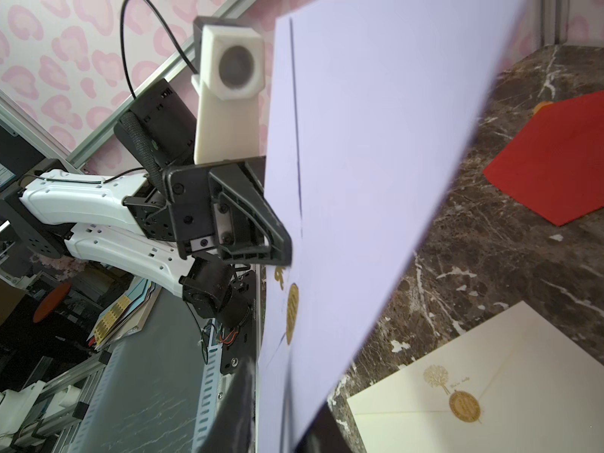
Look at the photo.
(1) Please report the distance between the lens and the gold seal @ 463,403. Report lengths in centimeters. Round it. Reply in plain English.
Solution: The depth is 25 cm.
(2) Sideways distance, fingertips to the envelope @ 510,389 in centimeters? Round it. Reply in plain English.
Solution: 23 cm right to line up with the envelope @ 510,389.
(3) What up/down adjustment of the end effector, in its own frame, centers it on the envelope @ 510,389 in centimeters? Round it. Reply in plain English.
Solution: Around 15 cm down, I think.
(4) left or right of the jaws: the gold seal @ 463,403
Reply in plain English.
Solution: right
